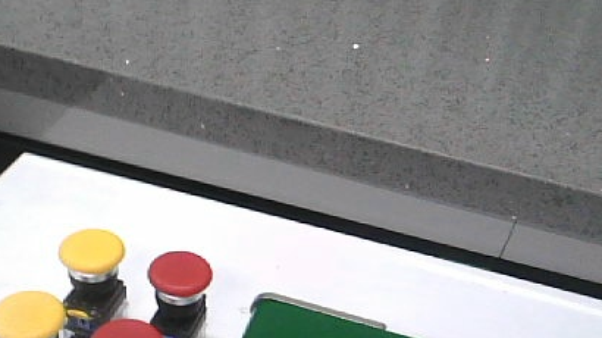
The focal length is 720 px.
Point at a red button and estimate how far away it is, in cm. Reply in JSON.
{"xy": [175, 272], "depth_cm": 42.6}
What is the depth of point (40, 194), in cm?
57.9
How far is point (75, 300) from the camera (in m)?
0.445
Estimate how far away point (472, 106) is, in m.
0.592
